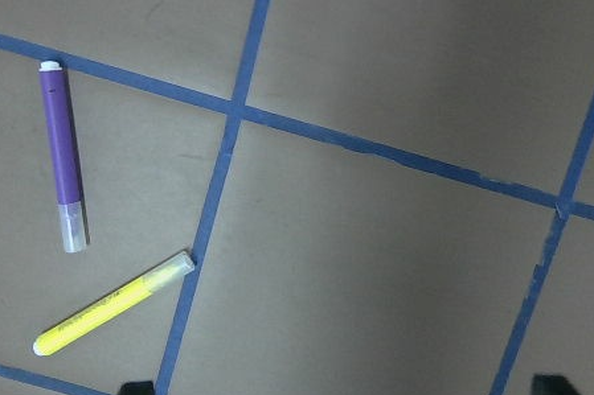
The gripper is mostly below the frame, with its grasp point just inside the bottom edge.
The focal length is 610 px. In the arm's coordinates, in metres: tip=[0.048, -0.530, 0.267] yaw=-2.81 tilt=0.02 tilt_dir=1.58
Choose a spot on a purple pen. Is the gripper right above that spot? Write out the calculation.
Purple pen: at (52, 75)
Going straight down, the gripper lands at: (314, 201)
Error right in the image ≈ -0.174 m
Error up in the image ≈ 0.093 m
Image right, in the arm's axes = (cos(yaw), sin(yaw)) = (cos(-2.81), sin(-2.81)) = (-0.946, -0.326)
Image up, in the arm's axes = (-sin(yaw), cos(yaw)) = (0.326, -0.946)
Move = error right × image right + error up × image up = -0.174 × (-0.946, -0.326) + 0.093 × (0.326, -0.946) = (0.195, -0.031) m
Goal = tip + move = (0.048, -0.530) + (0.195, -0.031) = (0.243, -0.561) m
Length of the move = √(0.195² + (-0.031)²) = 0.197 m
Lined up (within 0.02 m)? 0.197 ≥ 0.02, so no
